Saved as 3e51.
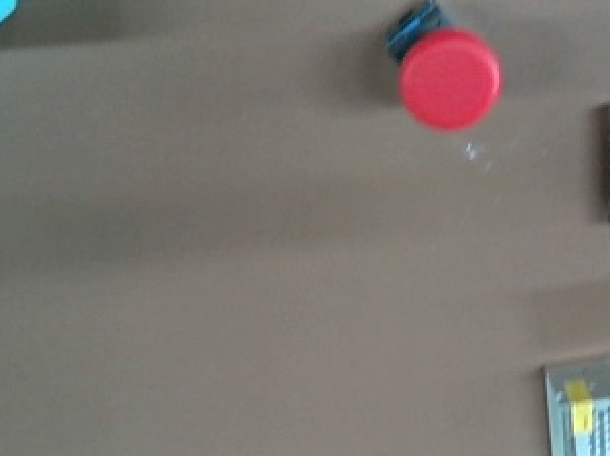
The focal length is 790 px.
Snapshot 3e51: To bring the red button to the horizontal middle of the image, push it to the left.
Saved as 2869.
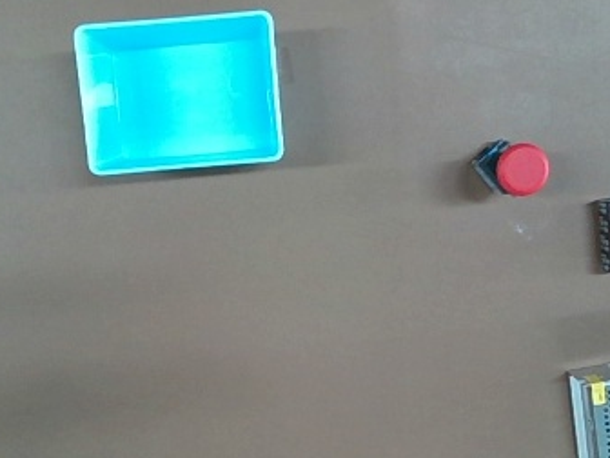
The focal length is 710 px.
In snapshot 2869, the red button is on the right.
